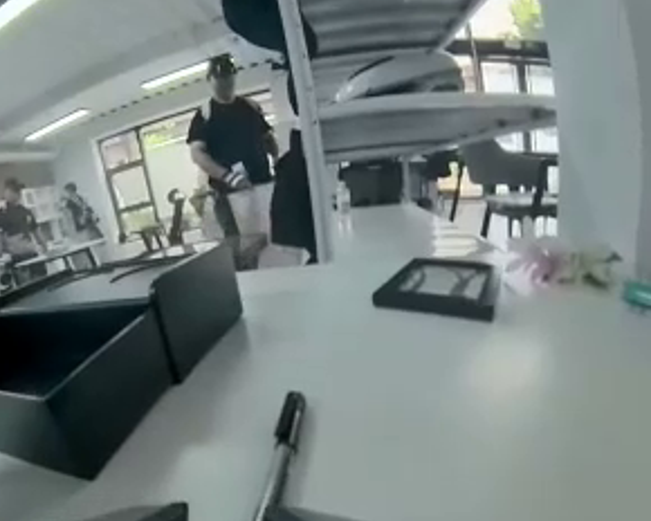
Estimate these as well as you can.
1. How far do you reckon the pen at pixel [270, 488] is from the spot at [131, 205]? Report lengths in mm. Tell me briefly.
Approximately 5691 mm.
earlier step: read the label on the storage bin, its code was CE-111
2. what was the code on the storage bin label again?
CE-111
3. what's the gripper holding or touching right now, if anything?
can't tell for sure, maybe the pen
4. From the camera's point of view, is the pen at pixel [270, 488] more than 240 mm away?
No.
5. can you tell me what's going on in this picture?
a white table with an open box, a pen, a square framed item and some flowers on it, with shelves and a few people in a bright room behind.
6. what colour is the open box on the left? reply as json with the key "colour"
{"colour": "black"}
